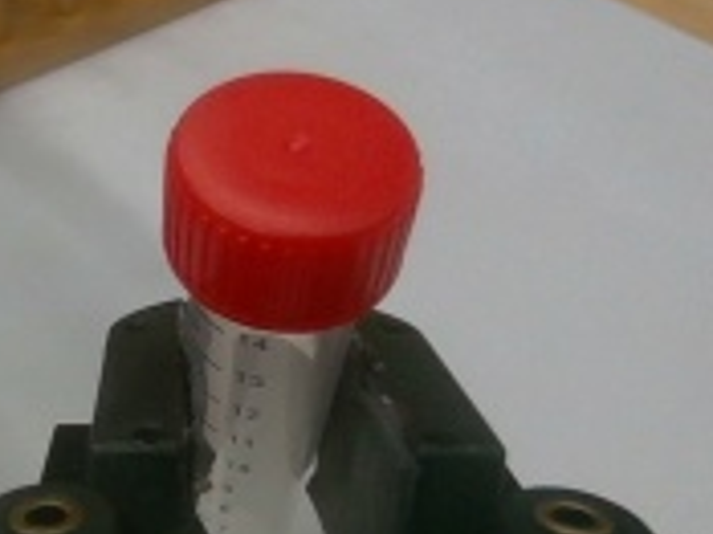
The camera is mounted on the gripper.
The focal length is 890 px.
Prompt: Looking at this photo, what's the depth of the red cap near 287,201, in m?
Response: 0.064

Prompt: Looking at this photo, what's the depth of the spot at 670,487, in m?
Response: 0.252

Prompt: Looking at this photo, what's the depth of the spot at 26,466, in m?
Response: 0.221

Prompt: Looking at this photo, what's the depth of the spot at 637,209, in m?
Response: 0.327

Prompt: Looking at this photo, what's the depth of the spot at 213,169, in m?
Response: 0.065

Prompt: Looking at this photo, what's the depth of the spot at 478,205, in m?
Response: 0.318

